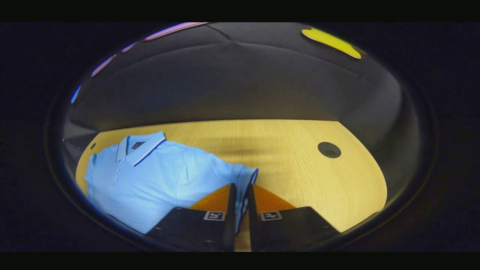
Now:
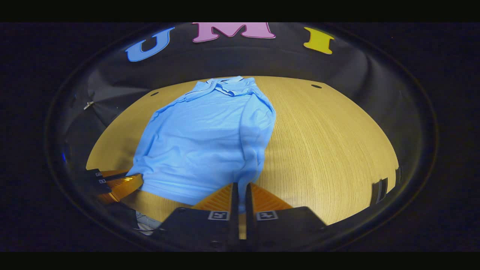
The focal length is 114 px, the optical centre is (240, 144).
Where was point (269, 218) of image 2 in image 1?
on the gripper
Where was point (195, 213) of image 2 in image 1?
on the gripper
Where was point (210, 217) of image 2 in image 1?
on the gripper
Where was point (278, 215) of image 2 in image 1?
on the gripper
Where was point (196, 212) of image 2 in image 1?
on the gripper
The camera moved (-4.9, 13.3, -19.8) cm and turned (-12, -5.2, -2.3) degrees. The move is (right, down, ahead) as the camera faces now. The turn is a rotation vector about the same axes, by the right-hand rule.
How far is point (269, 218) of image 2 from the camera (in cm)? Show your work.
Same point in image 1: it moves with the camera, so can't triangulate
Depth by eye ≈ 6.1 cm
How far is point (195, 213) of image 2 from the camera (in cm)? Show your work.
Same point in image 1: it moves with the camera, so can't triangulate
Depth by eye ≈ 6.5 cm
